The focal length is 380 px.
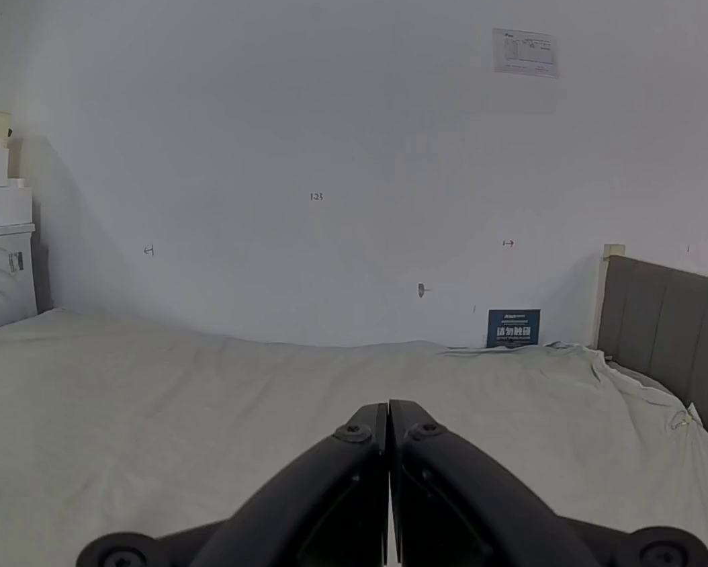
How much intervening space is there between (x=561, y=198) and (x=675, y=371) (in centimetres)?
67.1

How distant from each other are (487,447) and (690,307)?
1.730 ft

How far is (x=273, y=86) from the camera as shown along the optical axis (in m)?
1.132

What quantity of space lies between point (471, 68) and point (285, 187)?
720mm

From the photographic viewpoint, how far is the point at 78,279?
137.5cm

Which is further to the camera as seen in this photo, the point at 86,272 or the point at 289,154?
the point at 86,272

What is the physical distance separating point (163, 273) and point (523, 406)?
1.235 m

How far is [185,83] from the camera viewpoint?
1165 mm

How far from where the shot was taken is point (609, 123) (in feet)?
3.323

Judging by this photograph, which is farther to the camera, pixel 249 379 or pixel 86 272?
pixel 86 272

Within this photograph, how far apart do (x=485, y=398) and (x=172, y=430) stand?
66.1 cm

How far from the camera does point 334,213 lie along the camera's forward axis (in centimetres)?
118.8

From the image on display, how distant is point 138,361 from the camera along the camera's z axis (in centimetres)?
95.0

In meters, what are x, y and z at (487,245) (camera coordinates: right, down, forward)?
(0.420, -0.116, 1.148)

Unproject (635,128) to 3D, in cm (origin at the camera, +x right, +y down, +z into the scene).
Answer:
(97.6, -52.1, 100.0)

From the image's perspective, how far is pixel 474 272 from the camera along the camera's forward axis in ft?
3.832

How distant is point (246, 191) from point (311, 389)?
68.8 centimetres

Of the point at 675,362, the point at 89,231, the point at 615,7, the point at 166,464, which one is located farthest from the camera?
the point at 89,231

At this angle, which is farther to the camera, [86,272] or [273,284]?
[86,272]

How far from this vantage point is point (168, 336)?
3.880 ft

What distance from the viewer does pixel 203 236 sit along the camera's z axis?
125.8 centimetres

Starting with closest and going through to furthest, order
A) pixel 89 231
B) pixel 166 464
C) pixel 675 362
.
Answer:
pixel 166 464 → pixel 675 362 → pixel 89 231

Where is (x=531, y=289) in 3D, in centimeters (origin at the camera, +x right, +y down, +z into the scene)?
(57.7, 3.0, 115.4)
